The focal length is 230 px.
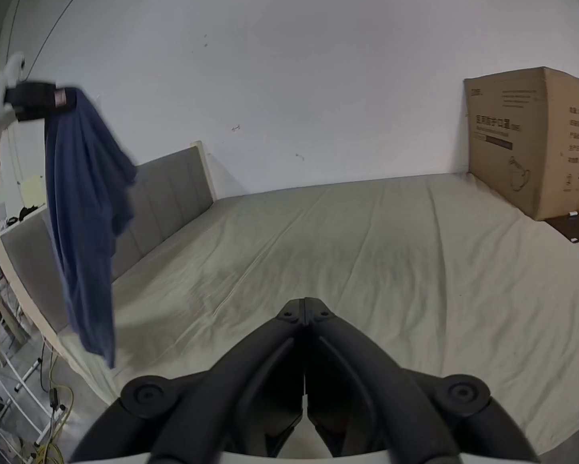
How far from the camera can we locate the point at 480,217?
1.853 feet

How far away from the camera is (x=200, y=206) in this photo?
1227 mm

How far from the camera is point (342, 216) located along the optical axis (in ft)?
2.610

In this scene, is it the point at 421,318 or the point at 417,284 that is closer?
the point at 421,318

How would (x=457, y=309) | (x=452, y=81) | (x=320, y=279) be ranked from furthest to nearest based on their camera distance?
(x=452, y=81) > (x=320, y=279) > (x=457, y=309)

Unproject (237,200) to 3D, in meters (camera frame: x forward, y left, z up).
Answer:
(1.258, 0.295, 0.176)

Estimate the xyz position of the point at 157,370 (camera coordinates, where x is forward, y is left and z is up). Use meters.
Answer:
(0.356, 0.265, -0.283)

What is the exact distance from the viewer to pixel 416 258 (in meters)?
0.500

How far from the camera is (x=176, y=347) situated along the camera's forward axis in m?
0.411

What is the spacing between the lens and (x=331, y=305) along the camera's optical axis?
1.467ft

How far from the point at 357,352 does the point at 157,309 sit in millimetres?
621

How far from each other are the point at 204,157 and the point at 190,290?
963 millimetres

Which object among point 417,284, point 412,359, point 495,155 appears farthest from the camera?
point 495,155

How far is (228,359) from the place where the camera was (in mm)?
69

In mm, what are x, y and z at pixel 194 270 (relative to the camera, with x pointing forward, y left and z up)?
(676, 298, -124)

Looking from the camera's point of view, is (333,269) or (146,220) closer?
(333,269)

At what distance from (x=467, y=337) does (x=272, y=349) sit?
396 millimetres

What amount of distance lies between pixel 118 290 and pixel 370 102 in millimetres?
1328

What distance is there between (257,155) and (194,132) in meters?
0.451

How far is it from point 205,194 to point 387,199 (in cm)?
100.0

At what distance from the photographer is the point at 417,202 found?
759mm

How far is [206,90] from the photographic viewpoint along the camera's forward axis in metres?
1.087

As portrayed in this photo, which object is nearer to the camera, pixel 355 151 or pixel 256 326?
pixel 256 326
